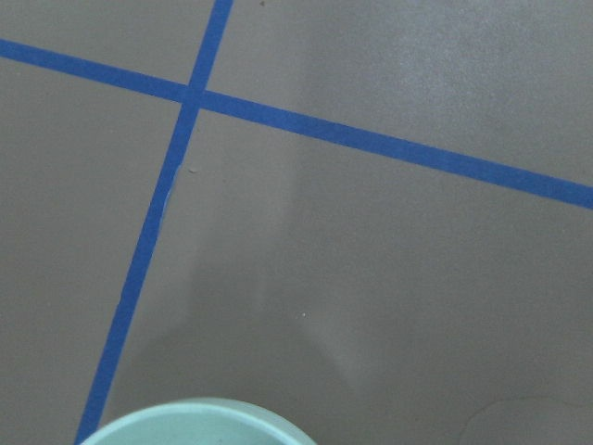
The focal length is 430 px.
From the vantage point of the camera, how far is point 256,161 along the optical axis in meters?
0.22

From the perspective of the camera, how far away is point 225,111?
0.22 m

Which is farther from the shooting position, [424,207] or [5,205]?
[5,205]

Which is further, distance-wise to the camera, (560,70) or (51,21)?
(51,21)

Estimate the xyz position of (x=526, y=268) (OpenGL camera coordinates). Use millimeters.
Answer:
(106, -22, -197)

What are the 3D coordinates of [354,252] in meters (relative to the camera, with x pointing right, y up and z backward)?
(0.028, -0.015, -0.208)

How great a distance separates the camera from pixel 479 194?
202mm

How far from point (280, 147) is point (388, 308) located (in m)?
0.10

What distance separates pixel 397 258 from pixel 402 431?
0.08m

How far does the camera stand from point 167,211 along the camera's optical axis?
0.22 meters

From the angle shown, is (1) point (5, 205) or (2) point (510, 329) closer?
(2) point (510, 329)

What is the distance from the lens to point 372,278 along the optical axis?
205 millimetres

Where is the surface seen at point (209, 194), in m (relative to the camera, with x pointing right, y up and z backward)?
(-0.045, 0.014, -0.219)

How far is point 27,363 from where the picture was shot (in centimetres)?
22.4

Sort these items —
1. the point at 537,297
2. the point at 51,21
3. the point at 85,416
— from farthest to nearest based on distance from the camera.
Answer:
the point at 51,21
the point at 85,416
the point at 537,297

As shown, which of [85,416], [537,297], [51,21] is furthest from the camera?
[51,21]

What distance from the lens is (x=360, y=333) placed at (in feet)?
0.67

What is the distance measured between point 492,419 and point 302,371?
3.50 inches

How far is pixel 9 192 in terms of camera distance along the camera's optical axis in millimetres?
234

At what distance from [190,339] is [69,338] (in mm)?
65

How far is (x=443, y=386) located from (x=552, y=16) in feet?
0.60

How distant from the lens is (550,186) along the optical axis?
19.9 centimetres

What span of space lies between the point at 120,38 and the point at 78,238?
4.37 inches
